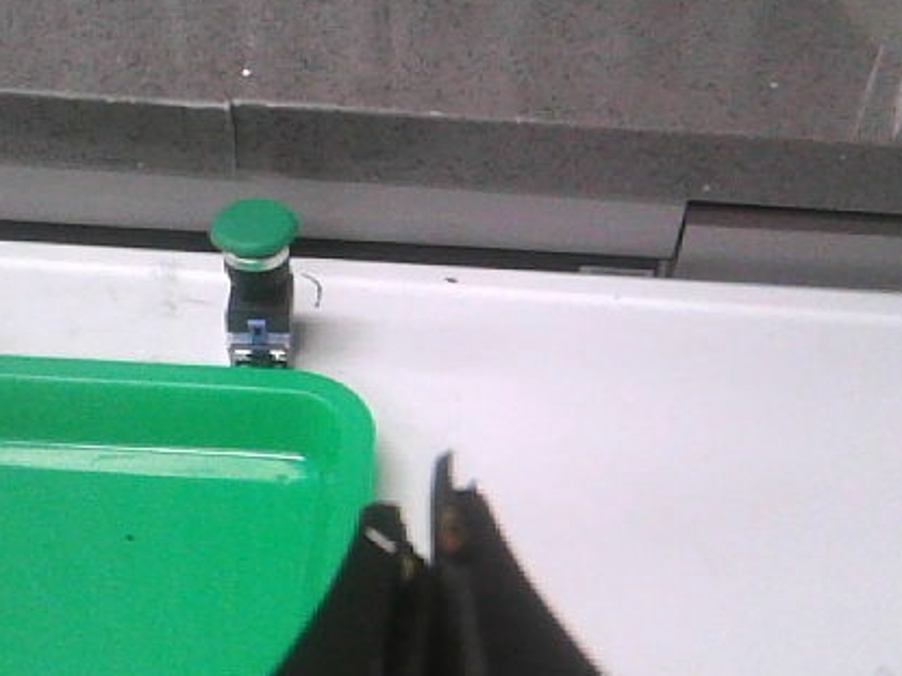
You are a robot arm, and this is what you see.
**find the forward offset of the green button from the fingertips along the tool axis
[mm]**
343 millimeters

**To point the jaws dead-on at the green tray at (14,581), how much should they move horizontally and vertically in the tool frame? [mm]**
left: 153 millimeters / down: 174 millimeters

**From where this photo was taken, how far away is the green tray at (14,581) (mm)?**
406 millimeters

